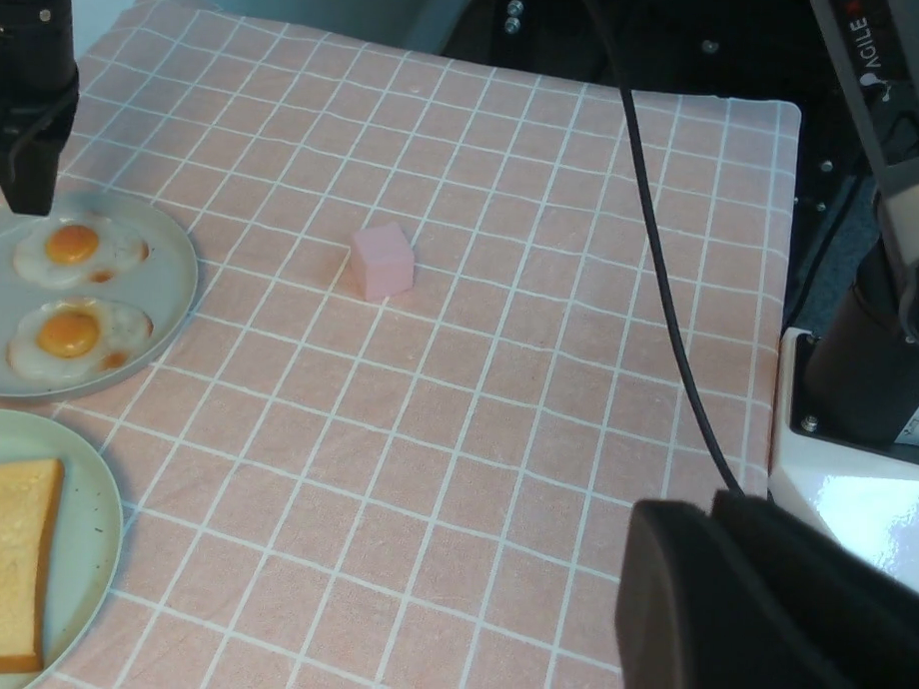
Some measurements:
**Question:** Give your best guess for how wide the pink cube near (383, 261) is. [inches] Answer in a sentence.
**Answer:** Side to side, the width of the pink cube near (383, 261) is about 1.8 in.

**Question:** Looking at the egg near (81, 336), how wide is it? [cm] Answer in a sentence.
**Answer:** The true width of the egg near (81, 336) is 9.5 cm.

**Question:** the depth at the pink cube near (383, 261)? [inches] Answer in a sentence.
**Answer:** The camera is separated from the pink cube near (383, 261) by 24.5 in.

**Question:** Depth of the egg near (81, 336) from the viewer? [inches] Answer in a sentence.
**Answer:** The z-distance from the camera to the egg near (81, 336) is 23.9 in.

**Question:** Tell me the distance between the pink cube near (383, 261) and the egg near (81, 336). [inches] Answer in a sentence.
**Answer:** The actual distance between the pink cube near (383, 261) and the egg near (81, 336) is close to 8.3 in.

